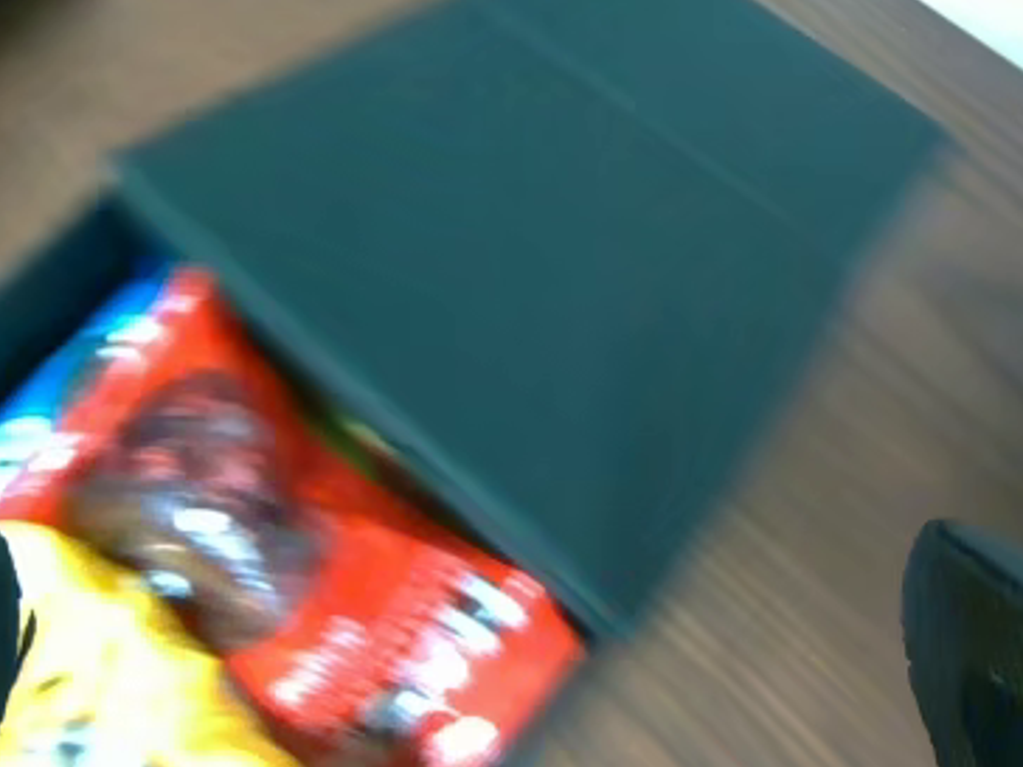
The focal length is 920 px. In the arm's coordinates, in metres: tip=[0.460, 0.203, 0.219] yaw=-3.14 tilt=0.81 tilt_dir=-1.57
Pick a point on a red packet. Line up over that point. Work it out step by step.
Red packet: at (394, 644)
Where the gripper would land: (449, 619)
Gap right in the picture ~ -0.015 m
Gap up in the picture ~ -0.007 m
Picture right, in the arm's axes = (cos(yaw), sin(yaw)) = (cos(-3.14), sin(-3.14)) = (-1.000, -0.002)
Picture up, in the arm's axes = (-sin(yaw), cos(yaw)) = (0.002, -1.000)
Move = gap right * picture right + gap up * picture up = -0.015 * (-1.000, -0.002) + (-0.007) * (0.002, -1.000) = (0.015, 0.007) m
Goal = tip + move = (0.460, 0.203) + (0.015, 0.007) = (0.475, 0.210) m
Length of the move = sqrt(0.015**2 + 0.007**2) = 0.017 m
Lined up before moving (within 0.02 m)? 0.017 < 0.02, so yes
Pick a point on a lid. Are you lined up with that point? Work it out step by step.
Lid: at (532, 212)
Where the gripper would land: (449, 619)
Gap right in the picture ~ 0.028 m
Gap up in the picture ~ 0.133 m
Picture right, in the arm's axes = (cos(yaw), sin(yaw)) = (cos(-3.14), sin(-3.14)) = (-1.000, -0.002)
Picture up, in the arm's axes = (-sin(yaw), cos(yaw)) = (0.002, -1.000)
Move = gap right * picture right + gap up * picture up = 0.028 * (-1.000, -0.002) + 0.133 * (0.002, -1.000) = (-0.028, -0.133) m
Goal = tip + move = (0.460, 0.203) + (-0.028, -0.133) = (0.432, 0.070) m
Length of the move = sqrt((-0.028)**2 + (-0.133)**2) = 0.136 m
Lined up (within 0.02 m)? 0.136 >= 0.02, so no
